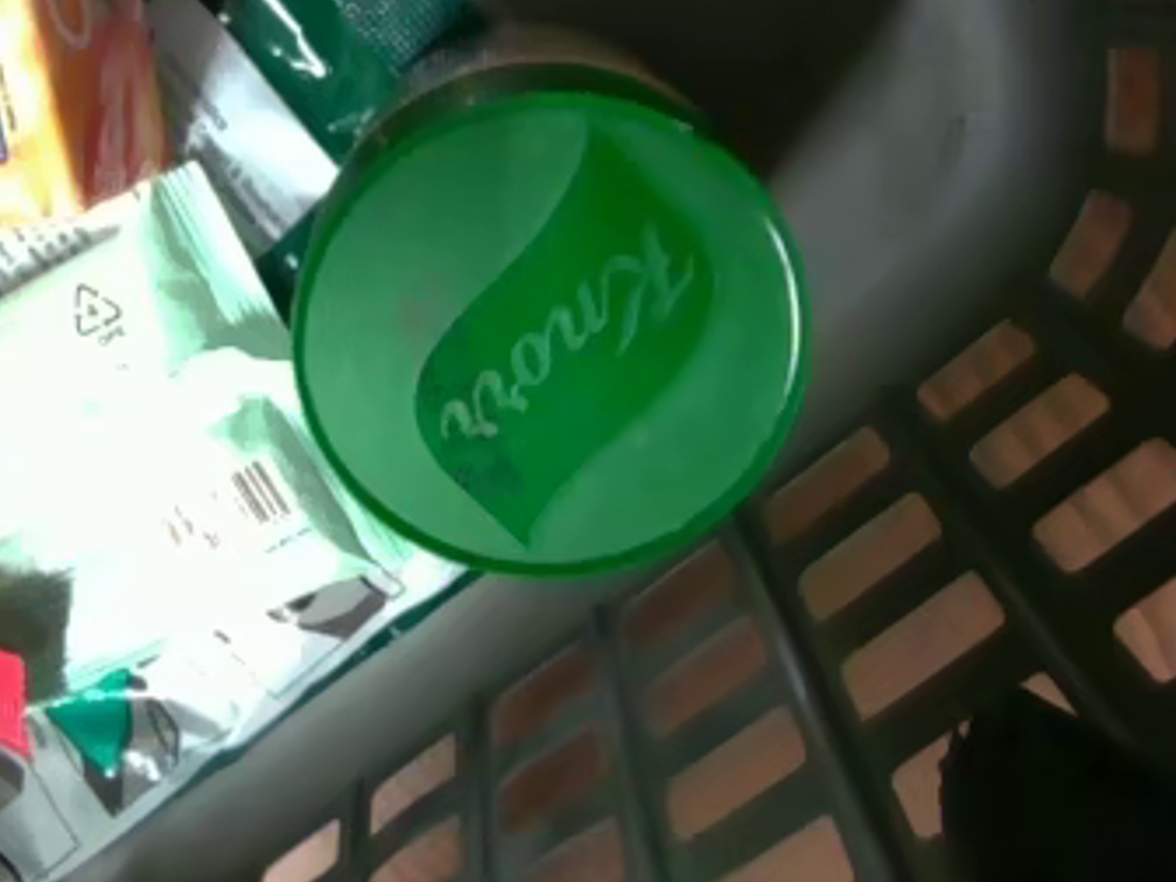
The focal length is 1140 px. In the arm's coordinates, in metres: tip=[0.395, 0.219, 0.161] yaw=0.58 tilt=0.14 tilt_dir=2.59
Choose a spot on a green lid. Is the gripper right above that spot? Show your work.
Green lid: pixel (547, 292)
Spot straight below the gripper: (439, 461)
Gap right in the image ≈ 0.013 m
Gap up in the image ≈ 0.022 m
Image right, in the arm's axes = (cos(yaw), sin(yaw)) = (cos(0.58), sin(0.58)) = (0.836, 0.548)
Image up, in the arm's axes = (-sin(yaw), cos(yaw)) = (-0.548, 0.836)
Move = gap right · image right + gap up · image up = 0.013 · (0.836, 0.548) + 0.022 · (-0.548, 0.836) = (-0.001, 0.026) m
Target = tip + move = (0.395, 0.219) + (-0.001, 0.026) = (0.394, 0.245) m
Distance to move = √((-0.001)² + 0.026²) = 0.026 m
Lined up (within 0.02 m)? 0.026 ≥ 0.02, so no
